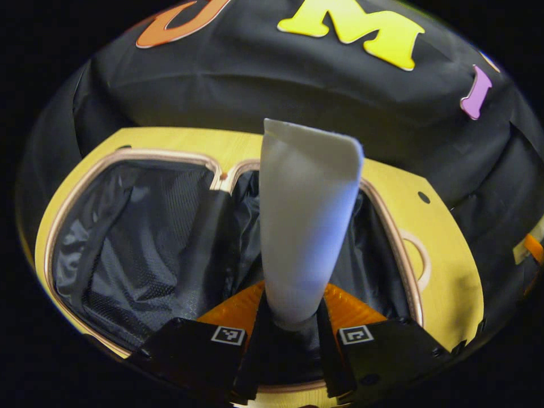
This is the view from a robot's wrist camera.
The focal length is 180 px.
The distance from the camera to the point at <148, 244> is 150 millimeters.
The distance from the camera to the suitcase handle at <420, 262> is 240 millimeters.
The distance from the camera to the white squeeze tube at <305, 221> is 60 millimeters.
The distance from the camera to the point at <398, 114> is 329 millimeters.
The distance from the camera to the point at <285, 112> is 375 millimeters.
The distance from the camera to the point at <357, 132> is 401 millimeters.
